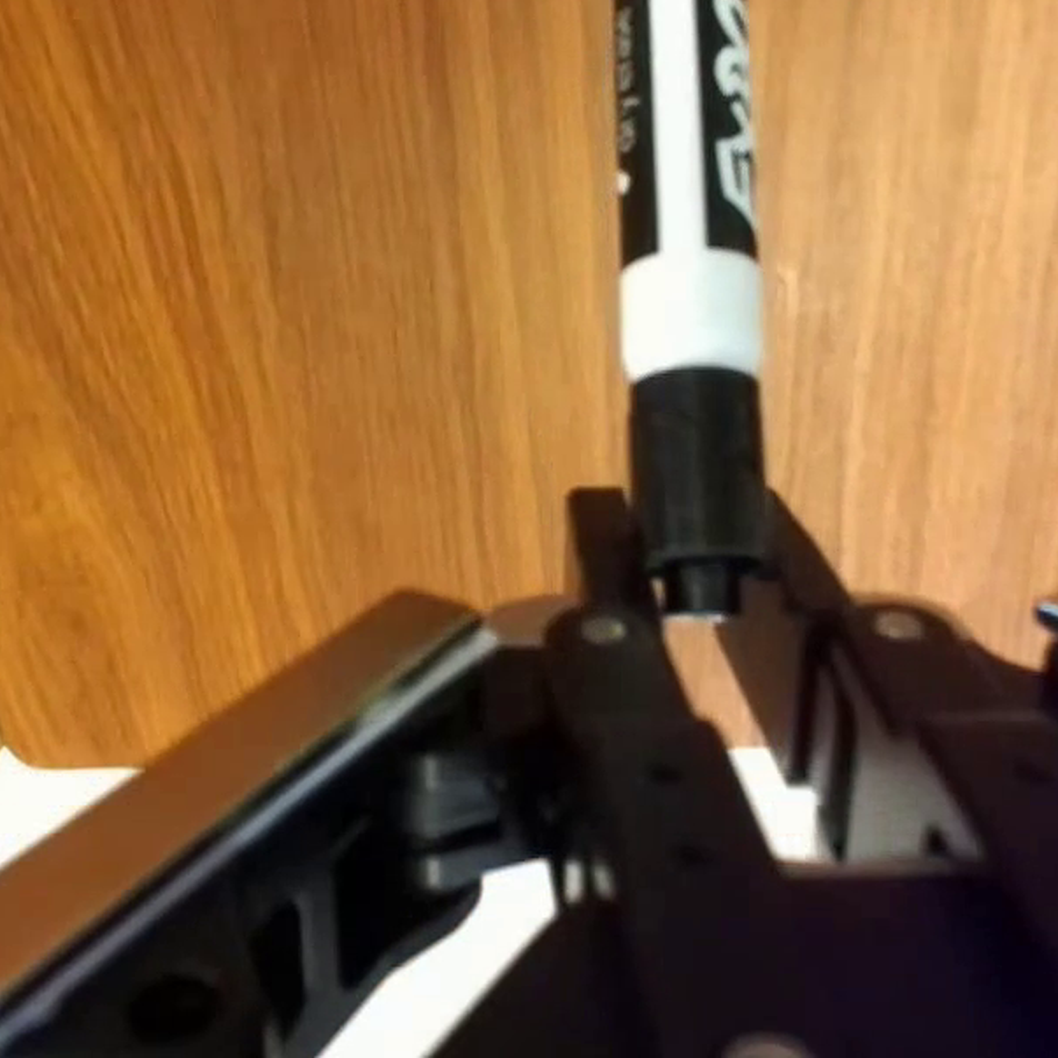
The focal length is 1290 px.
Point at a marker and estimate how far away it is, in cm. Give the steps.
Location: (690, 292)
Edges: (621, 206), (754, 201)
Apparent span = √((754 − 621)² + (206 − 201)²) = 133 px
Actual span ≈ 1.6 cm
Depth = focal length × actual span ÷ apparent span = 1290 × 1.6 ÷ 133 = 15.5 cm
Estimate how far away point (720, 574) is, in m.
0.152
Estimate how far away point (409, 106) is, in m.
0.302
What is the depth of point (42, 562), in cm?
37.0
